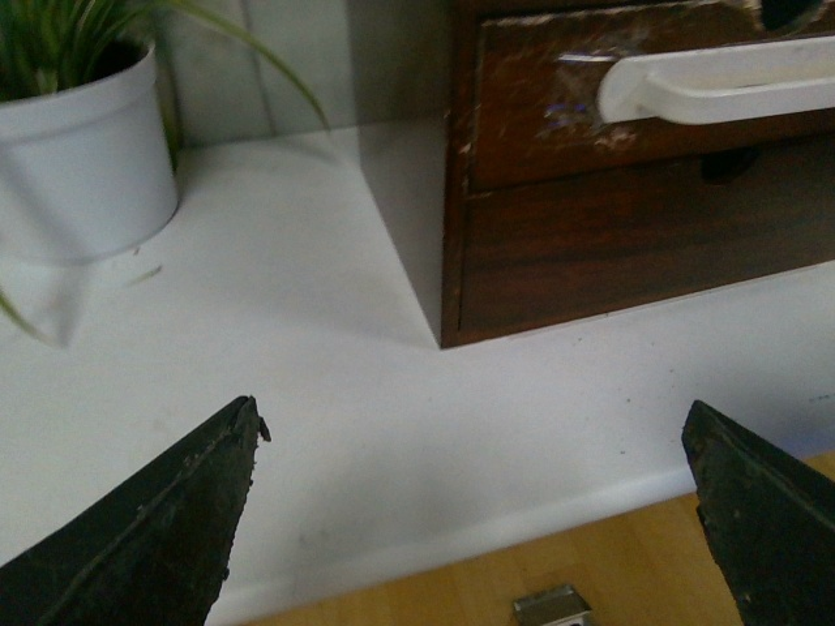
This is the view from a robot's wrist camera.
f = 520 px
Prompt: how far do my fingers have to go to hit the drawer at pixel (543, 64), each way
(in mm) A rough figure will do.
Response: right 45 mm / up 51 mm / forward 172 mm

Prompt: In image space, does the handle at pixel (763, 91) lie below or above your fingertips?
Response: above

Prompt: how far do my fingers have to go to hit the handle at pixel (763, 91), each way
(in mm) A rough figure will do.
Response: right 139 mm / up 41 mm / forward 162 mm

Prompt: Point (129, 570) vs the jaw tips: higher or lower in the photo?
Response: lower

